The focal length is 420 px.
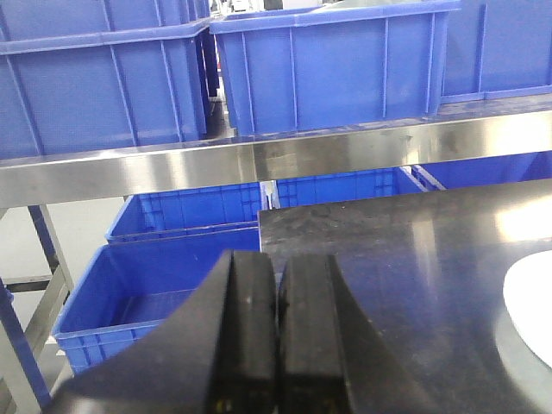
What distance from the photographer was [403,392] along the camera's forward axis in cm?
6.8

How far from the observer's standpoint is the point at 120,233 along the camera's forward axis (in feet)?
4.047

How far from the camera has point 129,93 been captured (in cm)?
61.4

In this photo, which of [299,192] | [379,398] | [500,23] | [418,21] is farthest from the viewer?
[299,192]

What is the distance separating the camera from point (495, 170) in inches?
42.03

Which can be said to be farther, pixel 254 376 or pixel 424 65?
pixel 424 65

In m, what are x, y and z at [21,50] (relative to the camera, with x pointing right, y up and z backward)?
(-0.320, 0.182, -0.564)

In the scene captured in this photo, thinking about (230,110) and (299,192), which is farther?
(299,192)

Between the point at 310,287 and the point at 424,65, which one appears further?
the point at 424,65

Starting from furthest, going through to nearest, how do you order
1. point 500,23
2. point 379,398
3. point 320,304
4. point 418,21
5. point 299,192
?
point 299,192 > point 500,23 > point 418,21 > point 320,304 > point 379,398

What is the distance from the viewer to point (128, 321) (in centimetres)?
111.1

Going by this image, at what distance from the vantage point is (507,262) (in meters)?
0.457

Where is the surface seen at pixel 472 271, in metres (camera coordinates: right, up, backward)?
(0.217, -0.087, -0.449)

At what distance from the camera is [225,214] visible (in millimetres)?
1511

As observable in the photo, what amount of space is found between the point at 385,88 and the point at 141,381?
63.3cm

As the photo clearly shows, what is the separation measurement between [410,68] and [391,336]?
41.1cm

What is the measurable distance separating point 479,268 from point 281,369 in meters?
0.438

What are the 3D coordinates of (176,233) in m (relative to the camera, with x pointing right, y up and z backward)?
(-0.239, -0.120, -1.142)

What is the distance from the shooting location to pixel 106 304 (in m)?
1.064

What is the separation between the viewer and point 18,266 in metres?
2.097

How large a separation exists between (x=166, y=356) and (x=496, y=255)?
486 mm

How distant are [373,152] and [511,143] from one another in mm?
195

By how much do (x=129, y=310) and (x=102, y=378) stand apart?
3.869 feet
